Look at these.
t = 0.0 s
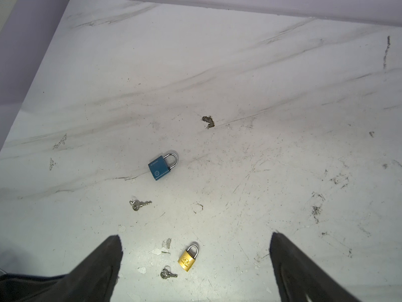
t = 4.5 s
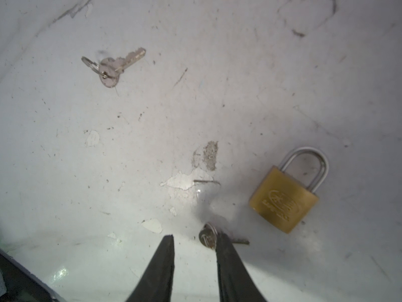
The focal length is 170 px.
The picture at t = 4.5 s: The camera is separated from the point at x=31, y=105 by 16.0 cm.
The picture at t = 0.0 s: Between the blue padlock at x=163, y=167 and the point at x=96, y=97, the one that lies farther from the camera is the point at x=96, y=97.
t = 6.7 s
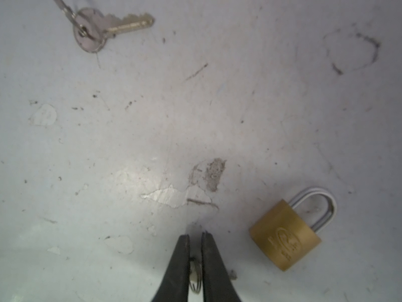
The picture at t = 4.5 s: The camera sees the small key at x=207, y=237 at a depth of 11.4 cm.
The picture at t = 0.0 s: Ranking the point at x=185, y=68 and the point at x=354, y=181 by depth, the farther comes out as the point at x=185, y=68.
